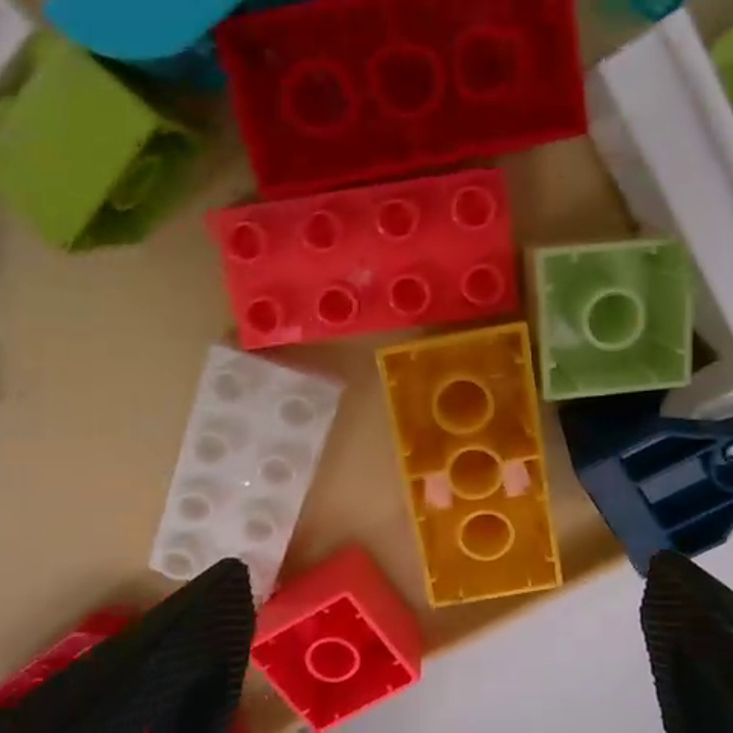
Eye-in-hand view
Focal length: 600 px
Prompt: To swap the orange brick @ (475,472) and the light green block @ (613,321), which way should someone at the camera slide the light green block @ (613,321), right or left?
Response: Left

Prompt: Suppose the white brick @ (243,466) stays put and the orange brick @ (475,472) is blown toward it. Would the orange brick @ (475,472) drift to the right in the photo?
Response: No

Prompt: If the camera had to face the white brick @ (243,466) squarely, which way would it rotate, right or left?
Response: Left

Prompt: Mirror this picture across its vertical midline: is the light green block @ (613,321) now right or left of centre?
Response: Left

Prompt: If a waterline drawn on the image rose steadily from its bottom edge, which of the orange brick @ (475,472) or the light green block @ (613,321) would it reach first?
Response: The orange brick

